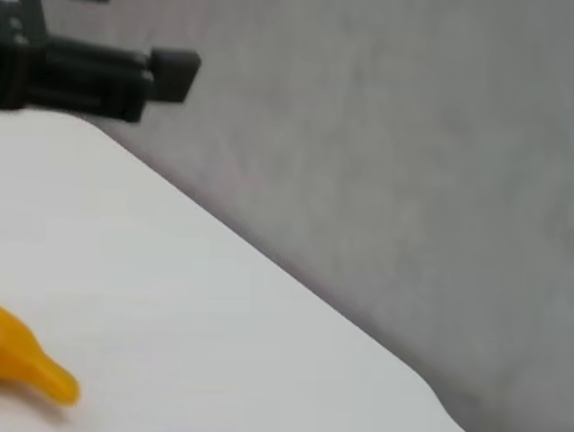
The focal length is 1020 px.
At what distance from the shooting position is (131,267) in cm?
66.5

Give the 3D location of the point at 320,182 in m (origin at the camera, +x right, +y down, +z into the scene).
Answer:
(0.025, -0.025, 0.780)

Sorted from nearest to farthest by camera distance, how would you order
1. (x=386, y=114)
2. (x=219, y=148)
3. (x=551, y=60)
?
(x=551, y=60)
(x=386, y=114)
(x=219, y=148)

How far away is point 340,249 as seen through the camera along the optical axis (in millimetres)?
769

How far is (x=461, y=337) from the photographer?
27.79 inches

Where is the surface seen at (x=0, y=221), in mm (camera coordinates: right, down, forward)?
(-178, 4, 651)

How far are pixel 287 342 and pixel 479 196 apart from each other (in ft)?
0.534

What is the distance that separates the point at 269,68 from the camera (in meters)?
0.809

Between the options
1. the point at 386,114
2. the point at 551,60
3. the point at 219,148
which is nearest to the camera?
the point at 551,60

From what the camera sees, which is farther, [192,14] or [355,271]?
[192,14]

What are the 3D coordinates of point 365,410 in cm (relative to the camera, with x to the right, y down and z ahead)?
(4.8, 11.7, 62.0)

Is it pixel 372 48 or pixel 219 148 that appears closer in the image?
pixel 372 48

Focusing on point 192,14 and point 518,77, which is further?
point 192,14

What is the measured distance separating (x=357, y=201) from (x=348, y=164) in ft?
0.094

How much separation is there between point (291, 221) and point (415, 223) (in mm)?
117

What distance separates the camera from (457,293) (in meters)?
0.706

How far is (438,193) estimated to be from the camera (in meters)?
0.709

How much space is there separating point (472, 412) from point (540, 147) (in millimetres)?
189

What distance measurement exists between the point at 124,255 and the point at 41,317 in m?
0.117

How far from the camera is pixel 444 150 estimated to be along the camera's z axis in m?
0.706

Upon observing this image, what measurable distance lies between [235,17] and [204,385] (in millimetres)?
364

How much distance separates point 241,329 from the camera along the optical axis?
650 mm

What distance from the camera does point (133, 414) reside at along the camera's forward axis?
51.9cm
